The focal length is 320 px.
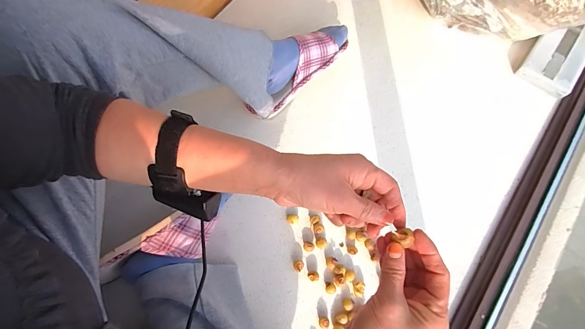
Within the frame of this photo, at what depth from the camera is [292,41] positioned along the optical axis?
2.022 feet

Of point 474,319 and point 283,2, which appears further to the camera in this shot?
point 283,2

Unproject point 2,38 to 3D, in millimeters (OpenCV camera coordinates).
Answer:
(-291, -127, 317)

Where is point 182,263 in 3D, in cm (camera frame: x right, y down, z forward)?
(-17.6, 15.9, 50.5)

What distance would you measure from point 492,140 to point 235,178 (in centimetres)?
59.7

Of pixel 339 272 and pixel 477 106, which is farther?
pixel 477 106

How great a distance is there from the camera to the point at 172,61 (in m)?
0.443

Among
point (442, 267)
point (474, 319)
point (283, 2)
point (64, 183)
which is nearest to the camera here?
point (442, 267)

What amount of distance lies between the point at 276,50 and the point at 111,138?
39.0 centimetres

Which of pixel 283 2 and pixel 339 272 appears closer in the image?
pixel 339 272

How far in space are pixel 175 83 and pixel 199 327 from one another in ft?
1.169

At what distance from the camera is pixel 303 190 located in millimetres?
285

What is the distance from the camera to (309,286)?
1.808 feet

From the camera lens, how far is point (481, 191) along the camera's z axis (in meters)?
0.625

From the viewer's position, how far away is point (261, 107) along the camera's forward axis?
1.815 feet

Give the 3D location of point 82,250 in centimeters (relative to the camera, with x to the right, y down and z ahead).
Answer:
(-27.2, 11.2, 41.0)

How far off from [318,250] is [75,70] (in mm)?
444

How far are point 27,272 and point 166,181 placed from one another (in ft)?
0.406

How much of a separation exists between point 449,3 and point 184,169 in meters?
0.692

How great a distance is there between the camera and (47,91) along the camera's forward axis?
281mm

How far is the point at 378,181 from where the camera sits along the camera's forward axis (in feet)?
1.011

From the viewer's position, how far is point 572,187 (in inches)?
24.57

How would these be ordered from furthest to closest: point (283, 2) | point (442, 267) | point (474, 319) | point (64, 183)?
point (283, 2) > point (474, 319) > point (64, 183) > point (442, 267)
